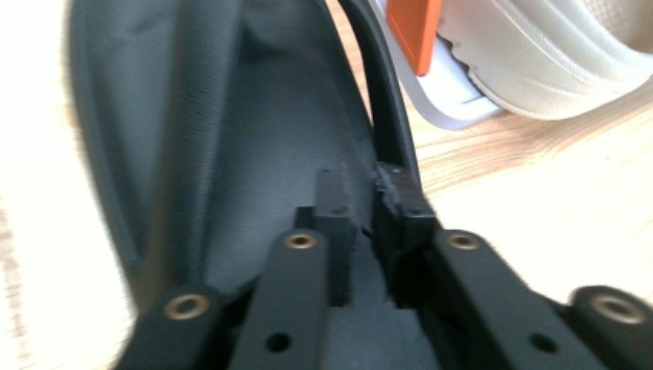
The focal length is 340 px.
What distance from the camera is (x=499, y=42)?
0.160 m

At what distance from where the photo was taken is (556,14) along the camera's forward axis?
5.55 inches

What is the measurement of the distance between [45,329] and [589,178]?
278 mm

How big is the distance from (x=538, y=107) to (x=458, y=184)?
55 millimetres

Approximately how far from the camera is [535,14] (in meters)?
0.146

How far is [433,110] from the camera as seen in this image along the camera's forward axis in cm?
17.5

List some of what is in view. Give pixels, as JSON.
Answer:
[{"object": "sandal", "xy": [231, 116]}]

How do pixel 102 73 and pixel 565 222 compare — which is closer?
pixel 102 73

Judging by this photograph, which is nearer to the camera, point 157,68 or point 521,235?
point 157,68

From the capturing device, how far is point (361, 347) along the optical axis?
0.127 meters

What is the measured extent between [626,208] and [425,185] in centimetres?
13.6

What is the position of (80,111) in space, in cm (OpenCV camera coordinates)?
(-9.8, -2.9, 13.2)

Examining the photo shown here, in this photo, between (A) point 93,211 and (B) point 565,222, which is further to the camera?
(B) point 565,222

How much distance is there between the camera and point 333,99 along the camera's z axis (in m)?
0.166

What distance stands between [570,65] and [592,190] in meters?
0.092

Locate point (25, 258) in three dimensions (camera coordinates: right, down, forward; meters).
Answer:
(-0.111, 0.027, 0.122)

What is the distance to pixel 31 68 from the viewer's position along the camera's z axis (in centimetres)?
14.0

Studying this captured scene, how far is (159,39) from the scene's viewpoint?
0.140 meters
